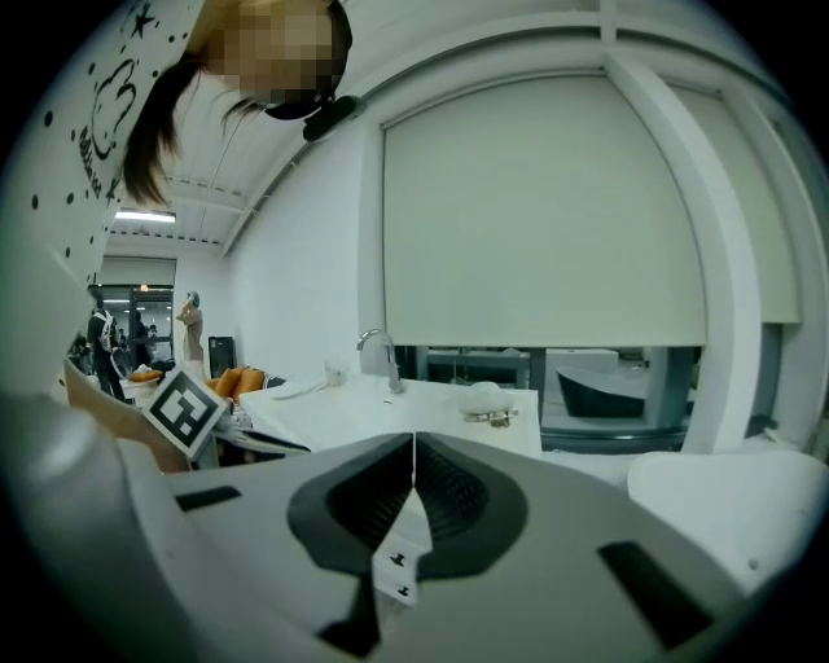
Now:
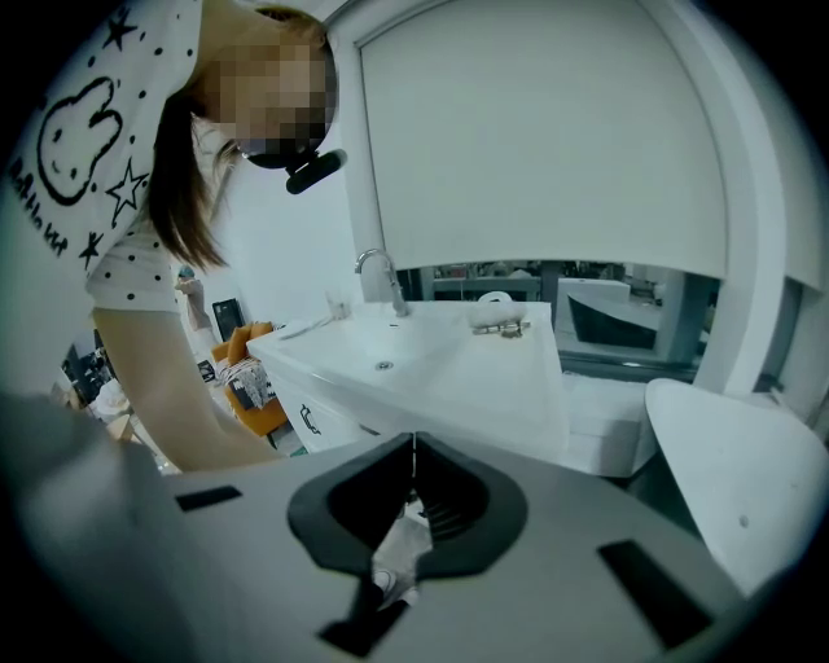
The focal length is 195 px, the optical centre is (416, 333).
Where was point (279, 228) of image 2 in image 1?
[289, 285]
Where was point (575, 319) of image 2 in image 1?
[565, 392]
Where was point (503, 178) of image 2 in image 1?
[497, 270]
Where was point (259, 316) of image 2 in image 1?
[252, 362]
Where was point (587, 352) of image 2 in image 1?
[576, 429]
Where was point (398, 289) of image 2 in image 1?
[395, 368]
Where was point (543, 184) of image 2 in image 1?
[532, 277]
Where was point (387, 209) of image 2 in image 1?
[392, 287]
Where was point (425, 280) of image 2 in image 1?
[420, 354]
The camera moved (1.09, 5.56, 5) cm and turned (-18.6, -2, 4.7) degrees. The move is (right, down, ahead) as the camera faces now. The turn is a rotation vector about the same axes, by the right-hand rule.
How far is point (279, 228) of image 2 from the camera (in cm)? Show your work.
Match in image 1: (289, 285)
Lens distortion: too large to triangulate
Depth ≈ 113.1 cm
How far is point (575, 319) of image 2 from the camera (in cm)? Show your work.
Match in image 1: (565, 392)
Lens distortion: too large to triangulate
Depth ≈ 117.6 cm
